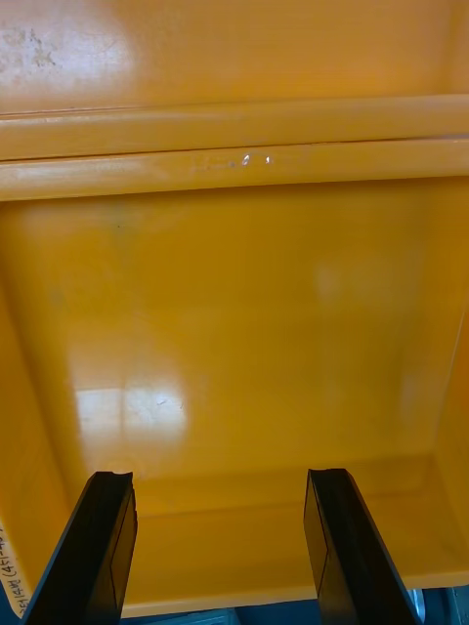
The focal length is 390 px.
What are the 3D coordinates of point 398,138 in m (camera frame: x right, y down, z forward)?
(0.070, -0.067, 0.154)

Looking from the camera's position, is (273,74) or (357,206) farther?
(357,206)

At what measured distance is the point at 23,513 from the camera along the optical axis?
25.0cm

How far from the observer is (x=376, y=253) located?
0.24 meters

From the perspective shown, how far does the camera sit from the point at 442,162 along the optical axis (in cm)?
15.9

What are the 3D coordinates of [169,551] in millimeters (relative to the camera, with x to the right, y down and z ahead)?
(-43, 193, 296)

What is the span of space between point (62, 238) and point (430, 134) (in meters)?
0.20

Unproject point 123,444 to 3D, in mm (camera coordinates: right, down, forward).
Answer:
(-76, 107, 288)

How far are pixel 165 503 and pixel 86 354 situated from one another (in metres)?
0.15

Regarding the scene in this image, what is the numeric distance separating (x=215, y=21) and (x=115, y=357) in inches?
7.94

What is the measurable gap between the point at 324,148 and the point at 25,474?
0.27 meters

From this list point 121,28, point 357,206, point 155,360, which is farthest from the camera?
point 155,360

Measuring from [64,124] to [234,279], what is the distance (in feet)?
0.42

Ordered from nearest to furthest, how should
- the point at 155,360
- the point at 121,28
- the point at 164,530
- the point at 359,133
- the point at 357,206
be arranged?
the point at 359,133, the point at 121,28, the point at 357,206, the point at 155,360, the point at 164,530

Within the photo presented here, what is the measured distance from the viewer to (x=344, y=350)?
0.27m

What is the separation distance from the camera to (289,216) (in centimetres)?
22.7

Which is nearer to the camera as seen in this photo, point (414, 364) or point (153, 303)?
point (153, 303)

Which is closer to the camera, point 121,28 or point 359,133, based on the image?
point 359,133

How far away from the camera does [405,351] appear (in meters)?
0.27

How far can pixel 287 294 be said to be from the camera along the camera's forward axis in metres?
0.25

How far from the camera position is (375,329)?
0.858ft

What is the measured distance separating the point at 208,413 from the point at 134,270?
4.70 inches

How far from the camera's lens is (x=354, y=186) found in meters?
0.22
